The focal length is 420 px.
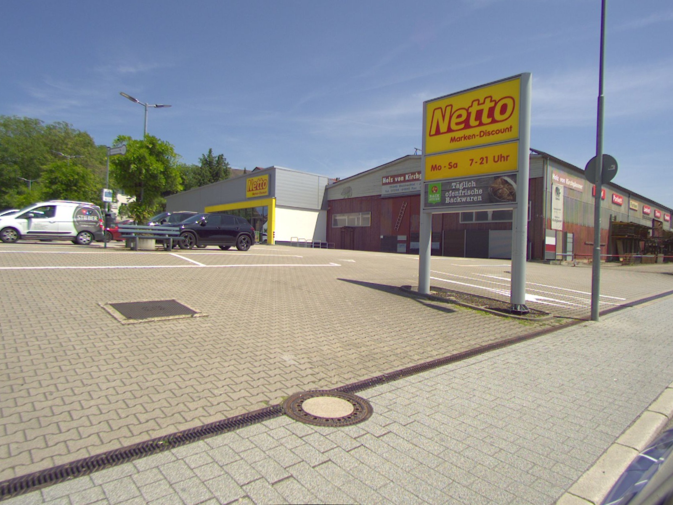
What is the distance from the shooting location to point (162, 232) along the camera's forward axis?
45.4ft

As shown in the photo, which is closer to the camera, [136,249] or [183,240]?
[136,249]

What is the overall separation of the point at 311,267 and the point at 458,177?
16.3ft

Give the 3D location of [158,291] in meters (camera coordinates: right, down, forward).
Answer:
(-3.24, 0.68, 7.47)

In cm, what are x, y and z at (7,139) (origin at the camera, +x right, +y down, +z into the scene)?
(-4171, -1386, 5093)

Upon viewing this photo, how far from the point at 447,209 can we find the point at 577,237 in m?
25.7

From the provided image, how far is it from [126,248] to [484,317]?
11340mm

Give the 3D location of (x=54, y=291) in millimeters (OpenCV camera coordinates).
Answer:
(-4619, 616, 6627)

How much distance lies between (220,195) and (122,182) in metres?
31.6

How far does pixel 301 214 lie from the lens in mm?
39709

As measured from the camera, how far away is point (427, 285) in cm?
1038

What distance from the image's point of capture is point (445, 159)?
10010 mm

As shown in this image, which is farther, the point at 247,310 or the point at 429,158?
the point at 429,158

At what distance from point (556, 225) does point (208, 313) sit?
27400 millimetres

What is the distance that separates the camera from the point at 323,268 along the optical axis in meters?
12.5

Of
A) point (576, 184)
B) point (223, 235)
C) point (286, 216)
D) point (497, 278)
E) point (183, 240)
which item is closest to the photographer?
point (497, 278)

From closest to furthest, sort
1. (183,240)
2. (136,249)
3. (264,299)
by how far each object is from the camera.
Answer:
(264,299)
(136,249)
(183,240)

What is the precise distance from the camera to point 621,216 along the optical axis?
38.6m

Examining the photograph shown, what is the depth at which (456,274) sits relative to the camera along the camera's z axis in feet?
47.0

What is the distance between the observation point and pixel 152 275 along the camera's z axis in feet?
28.7

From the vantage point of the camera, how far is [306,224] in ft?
132

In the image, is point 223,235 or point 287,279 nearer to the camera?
point 287,279

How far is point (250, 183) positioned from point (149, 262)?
101ft
